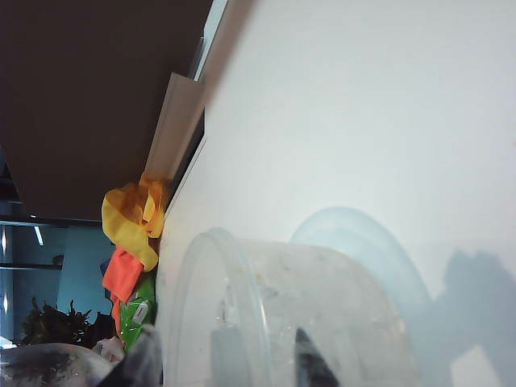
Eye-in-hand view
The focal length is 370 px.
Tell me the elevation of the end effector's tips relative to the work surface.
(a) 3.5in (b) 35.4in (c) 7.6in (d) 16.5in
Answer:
(a) 3.5in
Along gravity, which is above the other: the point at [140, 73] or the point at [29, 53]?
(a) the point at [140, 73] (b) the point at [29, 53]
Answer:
(b) the point at [29, 53]
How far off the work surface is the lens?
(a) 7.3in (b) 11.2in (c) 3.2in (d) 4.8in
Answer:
(d) 4.8in
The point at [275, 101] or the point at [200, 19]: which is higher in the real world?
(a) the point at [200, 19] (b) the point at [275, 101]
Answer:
(a) the point at [200, 19]
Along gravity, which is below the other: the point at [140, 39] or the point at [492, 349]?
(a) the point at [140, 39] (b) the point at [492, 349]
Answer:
(b) the point at [492, 349]
